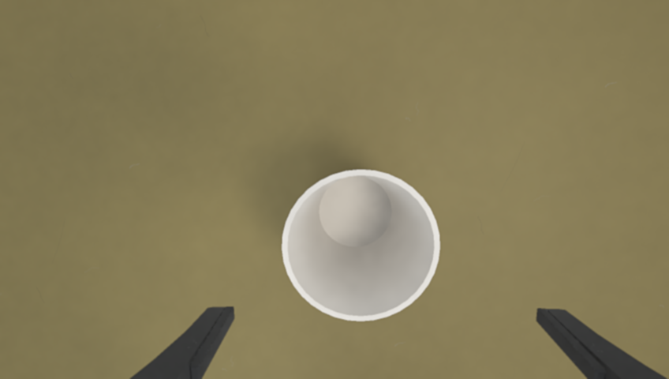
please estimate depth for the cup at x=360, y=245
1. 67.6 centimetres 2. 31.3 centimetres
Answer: 2
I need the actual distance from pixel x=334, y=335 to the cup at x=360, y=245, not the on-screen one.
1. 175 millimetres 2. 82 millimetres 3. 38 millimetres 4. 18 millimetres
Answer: 2
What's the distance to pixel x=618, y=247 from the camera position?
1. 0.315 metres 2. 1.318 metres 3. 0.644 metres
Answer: 1
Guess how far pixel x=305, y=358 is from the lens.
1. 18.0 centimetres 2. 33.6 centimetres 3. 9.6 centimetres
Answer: 2
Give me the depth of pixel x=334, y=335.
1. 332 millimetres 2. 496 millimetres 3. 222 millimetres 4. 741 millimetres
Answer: 1
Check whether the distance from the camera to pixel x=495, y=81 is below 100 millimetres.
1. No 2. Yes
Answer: 1
